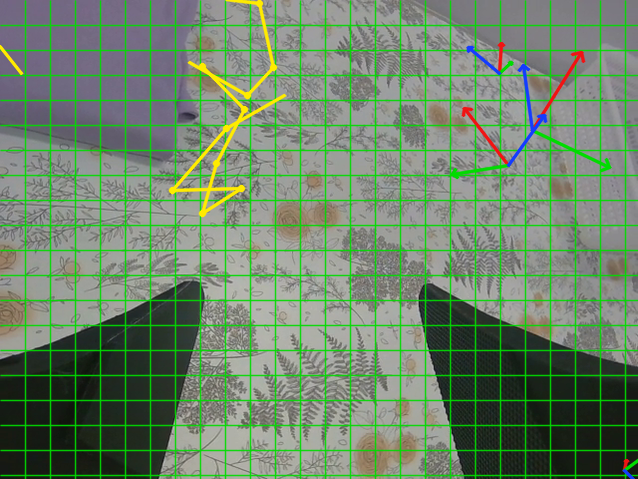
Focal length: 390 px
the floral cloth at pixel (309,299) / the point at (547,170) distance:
50 cm.
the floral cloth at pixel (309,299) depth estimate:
38 cm.
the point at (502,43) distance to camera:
67 cm.
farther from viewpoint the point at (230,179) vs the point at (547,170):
The point at (547,170).
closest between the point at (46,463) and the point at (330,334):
The point at (46,463).
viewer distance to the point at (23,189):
29 cm.
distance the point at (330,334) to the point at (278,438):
10 cm.
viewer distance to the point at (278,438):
33 cm.
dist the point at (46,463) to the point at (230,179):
32 cm.
